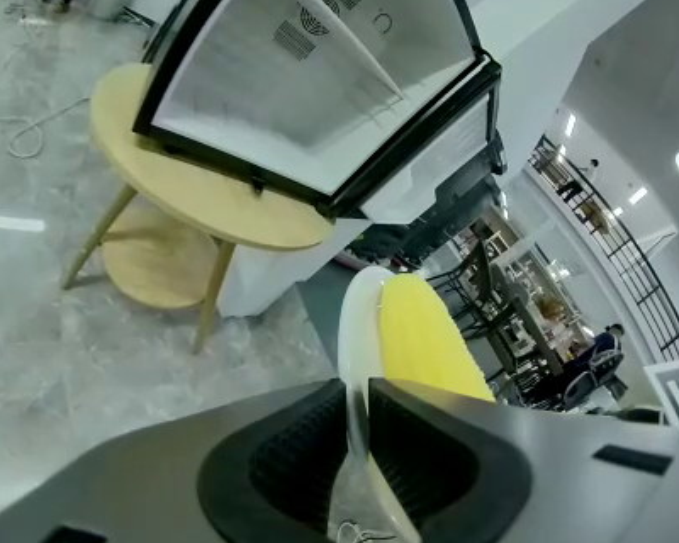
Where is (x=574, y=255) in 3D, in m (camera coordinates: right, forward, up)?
(5.444, 4.632, 0.314)

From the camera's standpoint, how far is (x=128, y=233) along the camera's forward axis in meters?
0.643

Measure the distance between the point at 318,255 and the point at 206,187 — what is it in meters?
0.615

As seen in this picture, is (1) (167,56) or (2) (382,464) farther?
(1) (167,56)

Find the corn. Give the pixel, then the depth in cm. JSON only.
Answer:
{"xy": [428, 341], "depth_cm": 13.0}

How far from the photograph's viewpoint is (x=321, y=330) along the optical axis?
102.8 centimetres

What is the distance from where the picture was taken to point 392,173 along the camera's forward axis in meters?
0.522

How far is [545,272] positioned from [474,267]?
193.08 inches

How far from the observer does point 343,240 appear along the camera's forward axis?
0.948 meters

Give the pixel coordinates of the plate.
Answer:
(360, 335)

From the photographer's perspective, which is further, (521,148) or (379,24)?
(521,148)

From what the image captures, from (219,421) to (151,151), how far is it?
0.417m

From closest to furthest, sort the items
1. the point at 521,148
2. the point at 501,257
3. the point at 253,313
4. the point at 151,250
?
the point at 151,250 → the point at 253,313 → the point at 521,148 → the point at 501,257

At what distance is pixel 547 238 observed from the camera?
5.000 meters

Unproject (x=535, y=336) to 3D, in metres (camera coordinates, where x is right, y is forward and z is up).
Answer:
(1.504, 1.654, -0.525)

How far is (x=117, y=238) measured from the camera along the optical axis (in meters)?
0.613

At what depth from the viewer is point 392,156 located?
503 mm

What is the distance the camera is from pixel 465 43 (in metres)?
0.342

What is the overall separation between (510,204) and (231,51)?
22.052 ft
